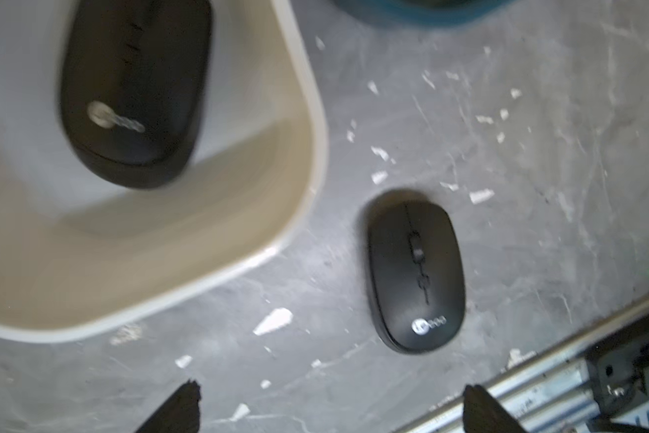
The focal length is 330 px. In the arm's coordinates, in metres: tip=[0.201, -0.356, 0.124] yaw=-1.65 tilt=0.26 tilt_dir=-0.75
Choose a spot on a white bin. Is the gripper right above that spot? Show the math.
White bin: pixel (43, 254)
Where the gripper would land: (294, 250)
Offset right in the picture ≈ -0.140 m
Offset up in the picture ≈ 0.006 m
Picture right, in the arm's axes = (cos(yaw), sin(yaw)) = (cos(-1.65), sin(-1.65)) = (-0.079, -0.997)
Picture up, in the arm's axes = (-sin(yaw), cos(yaw)) = (0.997, -0.079)
Move = offset right × picture right + offset up × picture up = -0.140 × (-0.079, -0.997) + 0.006 × (0.997, -0.079) = (0.017, 0.139) m
Target = tip + move = (0.201, -0.356) + (0.017, 0.139) = (0.218, -0.217) m
Distance to move = √(0.017² + 0.139²) = 0.140 m
Lined up (within 0.02 m)? 0.140 ≥ 0.02, so no
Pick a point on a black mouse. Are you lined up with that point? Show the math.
Black mouse: pixel (139, 39)
Where the gripper would land: (294, 250)
Offset right in the picture ≈ -0.066 m
Offset up in the picture ≈ 0.105 m
Picture right, in the arm's axes = (cos(yaw), sin(yaw)) = (cos(-1.65), sin(-1.65)) = (-0.079, -0.997)
Picture up, in the arm's axes = (-sin(yaw), cos(yaw)) = (0.997, -0.079)
Move = offset right × picture right + offset up × picture up = -0.066 × (-0.079, -0.997) + 0.105 × (0.997, -0.079) = (0.110, 0.058) m
Target = tip + move = (0.201, -0.356) + (0.110, 0.058) = (0.311, -0.298) m
Distance to move = √(0.110² + 0.058²) = 0.124 m
Lined up (within 0.02 m)? 0.124 ≥ 0.02, so no
